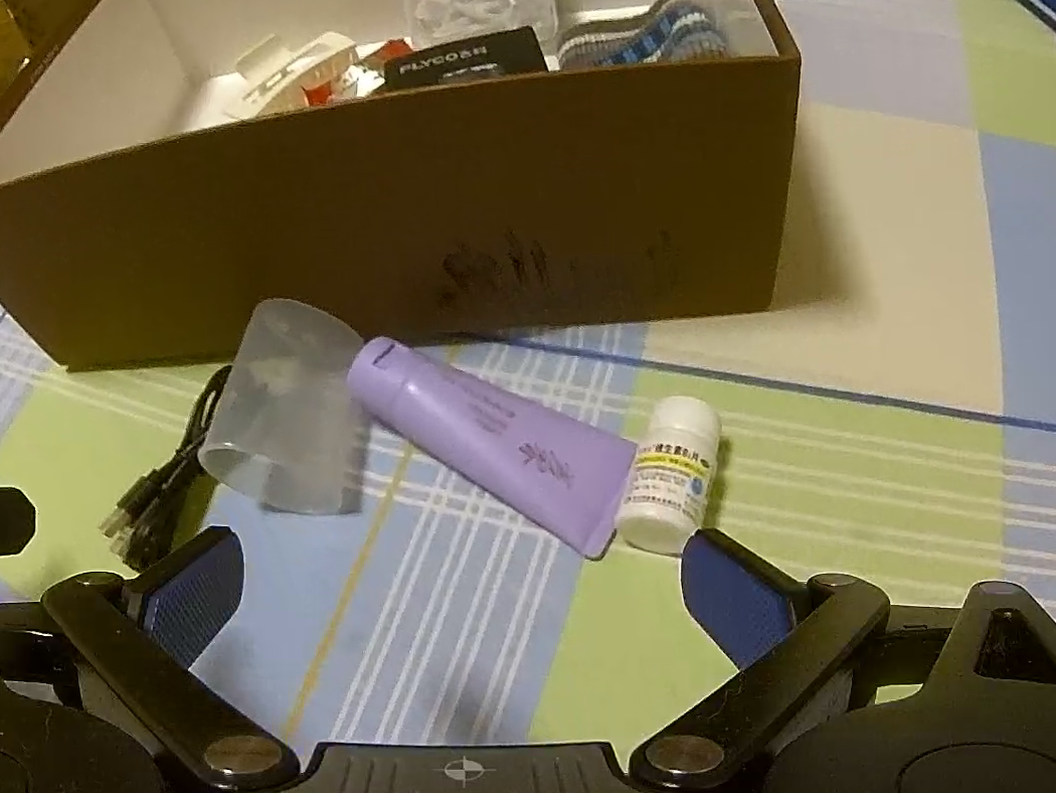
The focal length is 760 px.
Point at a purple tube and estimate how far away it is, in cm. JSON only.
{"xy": [562, 471], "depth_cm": 25.2}
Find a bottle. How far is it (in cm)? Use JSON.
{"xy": [663, 507], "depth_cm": 22.2}
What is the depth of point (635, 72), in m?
0.197
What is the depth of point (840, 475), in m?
0.237
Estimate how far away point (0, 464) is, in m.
0.326
